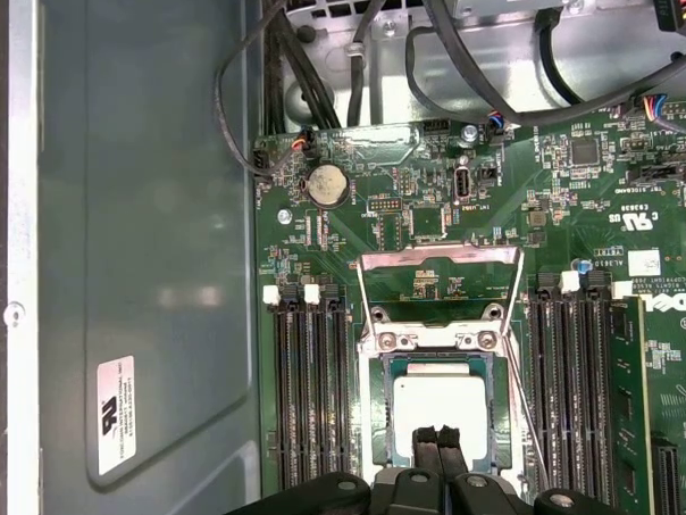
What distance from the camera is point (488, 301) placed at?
0.216 metres

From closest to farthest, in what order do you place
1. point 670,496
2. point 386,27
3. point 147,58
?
1. point 147,58
2. point 670,496
3. point 386,27

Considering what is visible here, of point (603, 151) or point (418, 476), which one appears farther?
point (603, 151)

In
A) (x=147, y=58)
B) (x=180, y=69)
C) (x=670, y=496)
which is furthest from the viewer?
(x=670, y=496)

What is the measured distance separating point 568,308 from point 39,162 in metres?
0.206

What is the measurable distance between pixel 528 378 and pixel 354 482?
5.32 inches

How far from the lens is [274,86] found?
0.255 metres

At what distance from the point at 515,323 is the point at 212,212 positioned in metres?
0.148

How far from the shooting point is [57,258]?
0.107m

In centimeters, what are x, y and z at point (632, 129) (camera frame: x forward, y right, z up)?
(21.1, 13.4, 5.9)

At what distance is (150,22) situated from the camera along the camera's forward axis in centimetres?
15.3

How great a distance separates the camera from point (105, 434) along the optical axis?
120mm

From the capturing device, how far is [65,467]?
10.6 centimetres

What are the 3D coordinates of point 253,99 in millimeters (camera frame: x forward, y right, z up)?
(244, -48, 86)

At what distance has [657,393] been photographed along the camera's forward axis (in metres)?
0.203

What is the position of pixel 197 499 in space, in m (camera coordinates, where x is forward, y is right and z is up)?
(0.169, -0.056, -0.093)

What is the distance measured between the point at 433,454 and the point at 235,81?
0.188m

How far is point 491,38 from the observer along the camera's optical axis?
235 mm

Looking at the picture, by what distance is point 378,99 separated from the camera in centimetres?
24.6

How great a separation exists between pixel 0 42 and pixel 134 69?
5.3 centimetres

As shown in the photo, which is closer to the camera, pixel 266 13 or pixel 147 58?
pixel 147 58

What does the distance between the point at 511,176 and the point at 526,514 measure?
15.9cm

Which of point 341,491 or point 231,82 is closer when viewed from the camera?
point 341,491
